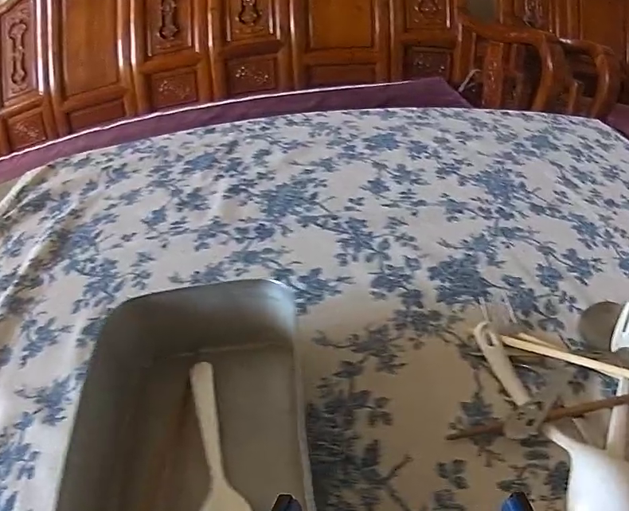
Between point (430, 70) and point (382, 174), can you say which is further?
point (430, 70)

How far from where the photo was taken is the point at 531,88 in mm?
928

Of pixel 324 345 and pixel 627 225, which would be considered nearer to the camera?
pixel 324 345

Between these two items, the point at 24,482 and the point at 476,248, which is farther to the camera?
the point at 476,248

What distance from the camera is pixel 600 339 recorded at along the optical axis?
0.30 metres

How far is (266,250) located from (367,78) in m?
1.05

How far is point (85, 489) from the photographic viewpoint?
0.21 metres

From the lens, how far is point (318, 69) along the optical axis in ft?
4.32

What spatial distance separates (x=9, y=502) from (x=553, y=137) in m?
0.77

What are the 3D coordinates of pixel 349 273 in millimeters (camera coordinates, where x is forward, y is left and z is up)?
(390, -27, -14)

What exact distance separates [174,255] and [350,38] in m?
1.07

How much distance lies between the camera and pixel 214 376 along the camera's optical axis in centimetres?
30.5

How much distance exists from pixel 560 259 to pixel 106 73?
1328 mm

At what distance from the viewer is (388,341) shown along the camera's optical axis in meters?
0.32

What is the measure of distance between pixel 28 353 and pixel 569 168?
628 mm

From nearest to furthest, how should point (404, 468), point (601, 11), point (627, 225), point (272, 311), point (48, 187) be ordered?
point (404, 468) → point (272, 311) → point (627, 225) → point (48, 187) → point (601, 11)

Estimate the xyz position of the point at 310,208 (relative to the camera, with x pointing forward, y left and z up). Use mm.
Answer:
(488, 5, 47)

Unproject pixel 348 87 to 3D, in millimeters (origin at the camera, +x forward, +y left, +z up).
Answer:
(1304, -76, 470)

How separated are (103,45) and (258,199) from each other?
109.3 cm

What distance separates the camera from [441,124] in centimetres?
68.9

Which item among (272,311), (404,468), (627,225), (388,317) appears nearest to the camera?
(404,468)

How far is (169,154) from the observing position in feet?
2.17

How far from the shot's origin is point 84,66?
126.3cm
